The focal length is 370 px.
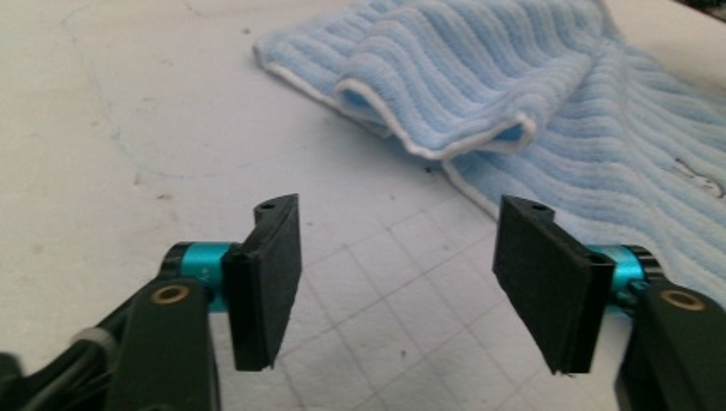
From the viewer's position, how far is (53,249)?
0.12 meters

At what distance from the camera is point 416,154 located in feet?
0.61

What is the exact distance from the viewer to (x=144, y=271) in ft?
0.41

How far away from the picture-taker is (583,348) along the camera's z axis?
0.228 ft

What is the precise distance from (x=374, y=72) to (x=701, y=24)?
463 millimetres

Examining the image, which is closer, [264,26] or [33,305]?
[33,305]

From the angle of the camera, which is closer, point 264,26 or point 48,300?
point 48,300

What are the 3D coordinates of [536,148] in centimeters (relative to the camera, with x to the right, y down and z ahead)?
(9.2, -3.0, 19.6)

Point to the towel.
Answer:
(533, 95)

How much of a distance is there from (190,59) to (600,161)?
22.9cm

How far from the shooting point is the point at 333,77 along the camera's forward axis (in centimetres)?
21.7

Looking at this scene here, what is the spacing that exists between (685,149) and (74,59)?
0.35 metres

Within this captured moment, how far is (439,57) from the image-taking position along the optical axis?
20.1cm

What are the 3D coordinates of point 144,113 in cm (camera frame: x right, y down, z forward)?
(-10.3, -4.3, 17.4)

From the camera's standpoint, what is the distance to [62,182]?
0.14m

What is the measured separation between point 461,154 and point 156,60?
0.567ft

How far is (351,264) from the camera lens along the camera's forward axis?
13.8 cm

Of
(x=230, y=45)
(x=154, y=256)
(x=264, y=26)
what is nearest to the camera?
(x=154, y=256)
